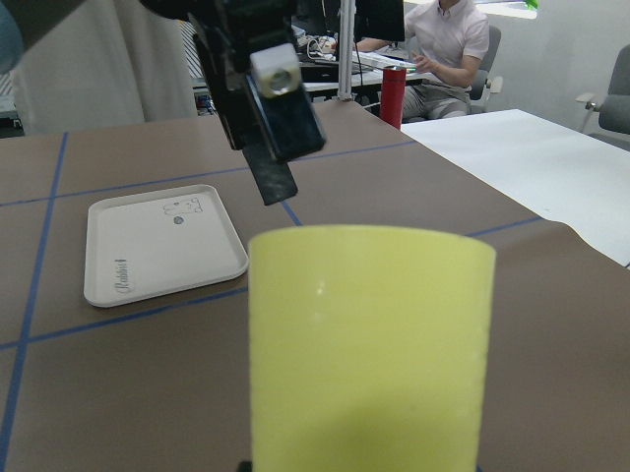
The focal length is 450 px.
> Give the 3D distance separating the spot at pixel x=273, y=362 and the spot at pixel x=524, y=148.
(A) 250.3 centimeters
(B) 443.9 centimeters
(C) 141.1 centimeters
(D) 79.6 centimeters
C
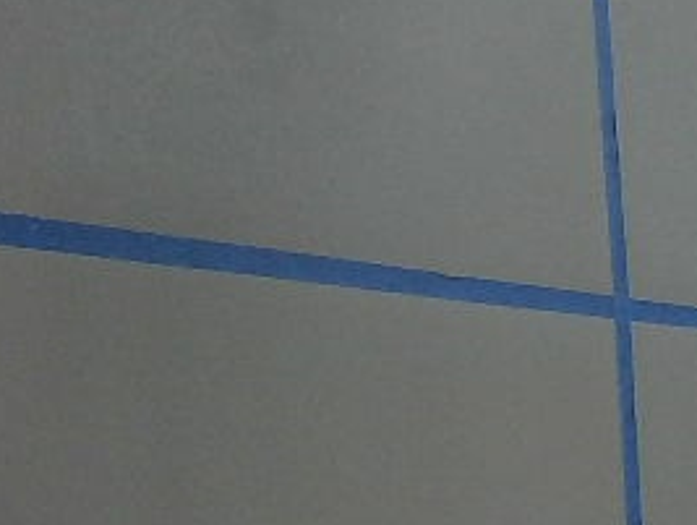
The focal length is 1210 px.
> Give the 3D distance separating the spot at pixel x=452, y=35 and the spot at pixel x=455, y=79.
1.9 centimeters
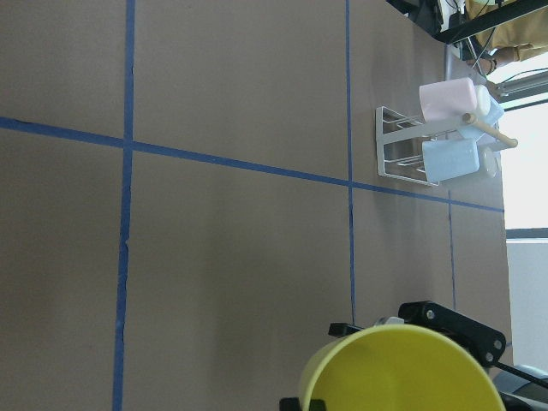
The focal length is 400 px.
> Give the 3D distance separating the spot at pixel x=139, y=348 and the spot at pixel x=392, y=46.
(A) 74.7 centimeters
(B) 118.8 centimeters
A
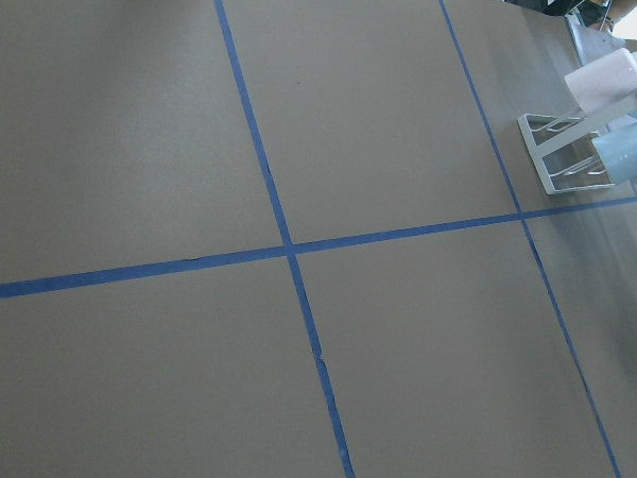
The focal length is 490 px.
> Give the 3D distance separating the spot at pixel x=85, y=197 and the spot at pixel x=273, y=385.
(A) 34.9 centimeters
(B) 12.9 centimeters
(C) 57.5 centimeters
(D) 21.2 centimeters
D
